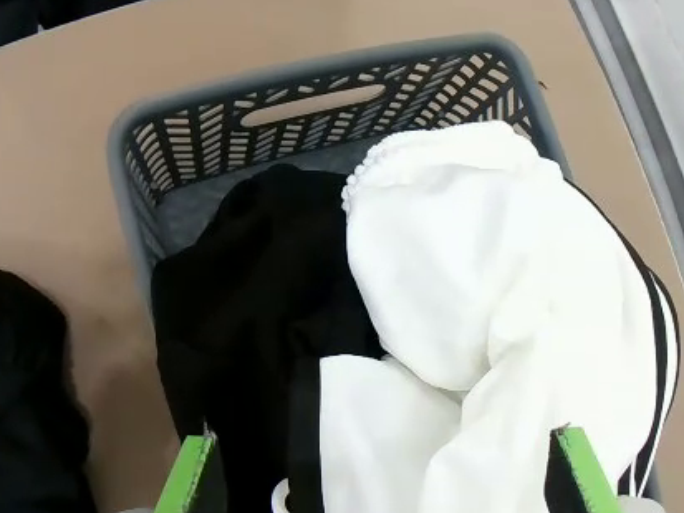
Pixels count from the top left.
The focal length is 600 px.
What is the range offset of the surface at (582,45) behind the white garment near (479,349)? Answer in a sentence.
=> The surface at (582,45) sits 29.3cm further back.
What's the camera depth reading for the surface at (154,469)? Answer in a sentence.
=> It's roughly 35.1cm from the lens.
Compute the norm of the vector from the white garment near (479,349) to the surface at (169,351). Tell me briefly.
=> 11.2cm or so.
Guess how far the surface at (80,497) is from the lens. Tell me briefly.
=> Looks like 30.2cm.
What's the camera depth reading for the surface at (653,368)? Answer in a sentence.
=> The camera is 19.1cm from the surface at (653,368).
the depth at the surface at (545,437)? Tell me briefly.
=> Around 16.9cm.
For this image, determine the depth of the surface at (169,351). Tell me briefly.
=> Around 21.6cm.
